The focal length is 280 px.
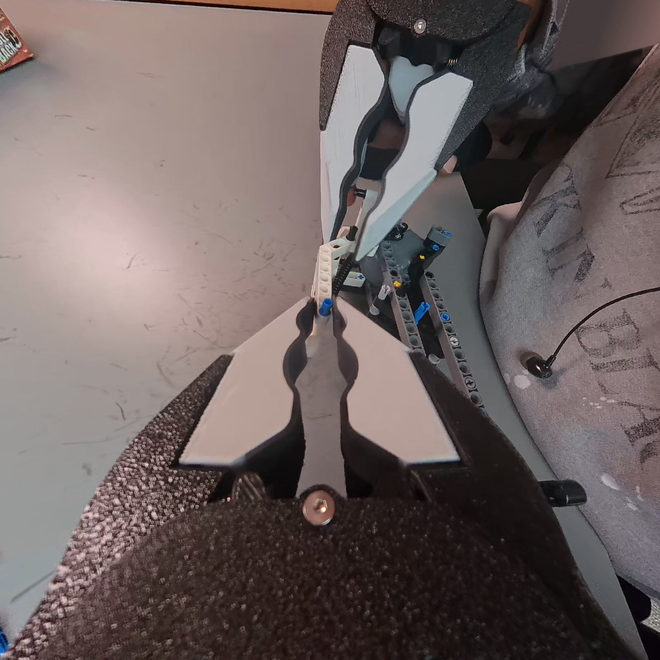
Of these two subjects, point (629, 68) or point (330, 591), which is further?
point (629, 68)

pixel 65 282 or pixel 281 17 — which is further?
pixel 281 17

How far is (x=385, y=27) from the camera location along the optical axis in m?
0.139

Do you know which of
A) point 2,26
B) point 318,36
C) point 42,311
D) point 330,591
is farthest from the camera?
point 318,36

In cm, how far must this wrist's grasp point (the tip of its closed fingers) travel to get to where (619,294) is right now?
16.6

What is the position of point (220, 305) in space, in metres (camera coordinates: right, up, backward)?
(-0.087, 0.019, -0.221)

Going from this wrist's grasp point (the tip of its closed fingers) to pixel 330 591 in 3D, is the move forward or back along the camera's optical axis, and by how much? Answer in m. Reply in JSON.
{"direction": "back", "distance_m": 0.111}

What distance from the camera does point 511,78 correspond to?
20.8 centimetres

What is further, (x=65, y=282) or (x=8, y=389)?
(x=65, y=282)

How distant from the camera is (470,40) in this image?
5.07 inches

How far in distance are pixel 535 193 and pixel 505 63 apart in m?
0.140

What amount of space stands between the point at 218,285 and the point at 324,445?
151mm

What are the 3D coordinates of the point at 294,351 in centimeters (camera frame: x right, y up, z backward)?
(-1.3, -0.8, -9.9)

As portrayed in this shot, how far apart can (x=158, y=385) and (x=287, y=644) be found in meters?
0.192

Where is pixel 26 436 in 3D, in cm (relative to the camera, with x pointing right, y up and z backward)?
(-19.1, -6.7, -17.4)

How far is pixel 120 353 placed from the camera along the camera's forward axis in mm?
200

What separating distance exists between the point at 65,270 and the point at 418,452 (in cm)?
29.4

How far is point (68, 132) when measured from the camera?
291mm

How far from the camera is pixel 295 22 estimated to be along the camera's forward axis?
42.5cm

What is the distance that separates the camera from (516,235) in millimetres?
216

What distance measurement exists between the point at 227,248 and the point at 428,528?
0.249 metres

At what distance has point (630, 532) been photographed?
0.156m

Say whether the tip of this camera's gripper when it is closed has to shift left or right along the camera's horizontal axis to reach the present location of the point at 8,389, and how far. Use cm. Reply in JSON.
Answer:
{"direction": "left", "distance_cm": 21.4}

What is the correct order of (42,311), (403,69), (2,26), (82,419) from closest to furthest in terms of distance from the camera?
(403,69) → (82,419) → (42,311) → (2,26)

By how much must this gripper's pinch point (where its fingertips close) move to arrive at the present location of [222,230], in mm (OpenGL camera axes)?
(-98, 77, -100)

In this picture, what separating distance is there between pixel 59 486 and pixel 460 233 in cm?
35.9

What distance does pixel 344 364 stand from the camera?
0.109 metres
